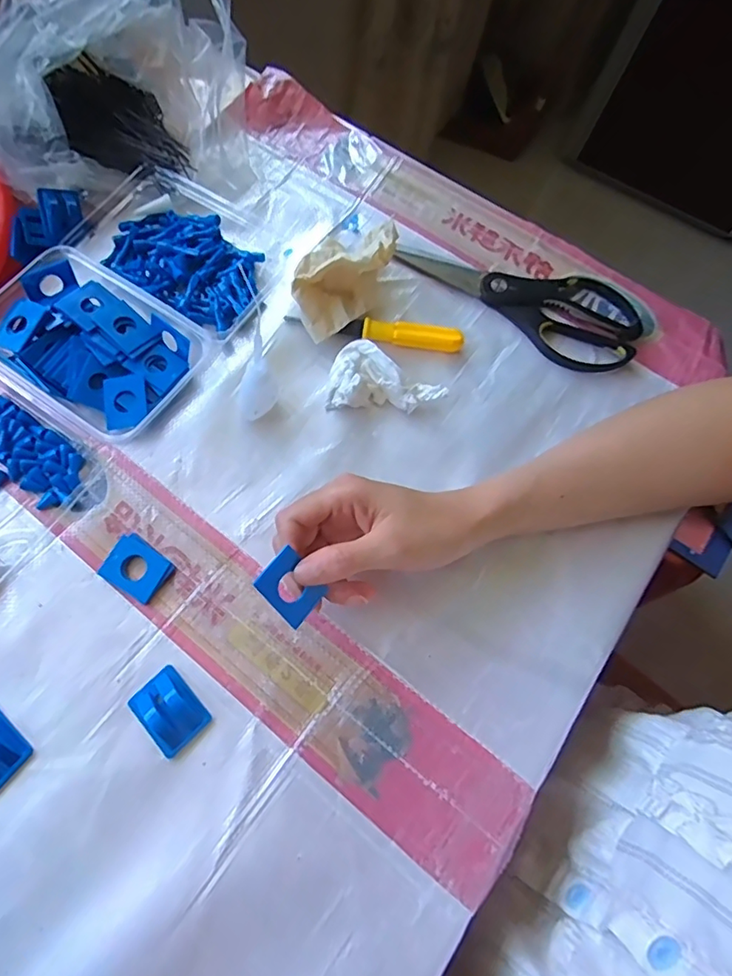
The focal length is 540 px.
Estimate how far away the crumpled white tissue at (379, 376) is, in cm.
42.1
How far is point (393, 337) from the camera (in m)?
0.434
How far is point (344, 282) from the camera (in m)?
0.413
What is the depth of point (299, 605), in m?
0.316
